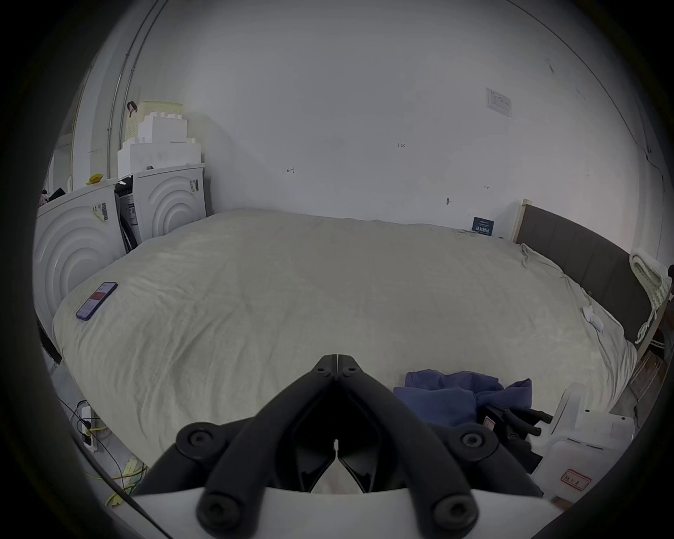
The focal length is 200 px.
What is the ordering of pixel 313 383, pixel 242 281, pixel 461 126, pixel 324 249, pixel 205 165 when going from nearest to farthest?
pixel 313 383 → pixel 242 281 → pixel 324 249 → pixel 461 126 → pixel 205 165

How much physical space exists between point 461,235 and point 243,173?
137.5 cm

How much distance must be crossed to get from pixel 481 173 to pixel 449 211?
13.54 inches

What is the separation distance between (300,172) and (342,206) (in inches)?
12.82

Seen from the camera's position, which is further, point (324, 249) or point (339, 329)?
point (324, 249)

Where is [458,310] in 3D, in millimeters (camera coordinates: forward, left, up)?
(387, -270, -90)

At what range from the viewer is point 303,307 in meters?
0.371

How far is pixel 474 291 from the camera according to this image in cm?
46.1

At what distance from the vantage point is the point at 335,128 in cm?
94.9

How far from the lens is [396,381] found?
245 millimetres

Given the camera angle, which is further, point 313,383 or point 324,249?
point 324,249

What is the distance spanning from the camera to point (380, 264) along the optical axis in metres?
0.560

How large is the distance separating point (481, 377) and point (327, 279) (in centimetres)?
36.9

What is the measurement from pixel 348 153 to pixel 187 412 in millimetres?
1227

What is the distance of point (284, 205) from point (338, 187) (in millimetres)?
357

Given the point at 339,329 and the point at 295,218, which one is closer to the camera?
the point at 339,329

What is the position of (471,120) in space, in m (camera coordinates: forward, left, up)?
(0.798, -0.817, 0.913)

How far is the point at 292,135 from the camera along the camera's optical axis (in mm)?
986

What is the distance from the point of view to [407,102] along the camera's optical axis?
82.5 centimetres

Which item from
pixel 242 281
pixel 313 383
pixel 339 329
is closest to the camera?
pixel 313 383

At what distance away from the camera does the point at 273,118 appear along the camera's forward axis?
93.4 centimetres

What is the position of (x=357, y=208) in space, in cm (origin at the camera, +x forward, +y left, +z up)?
(115.1, -12.0, 36.8)

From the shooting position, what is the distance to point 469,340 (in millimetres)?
309
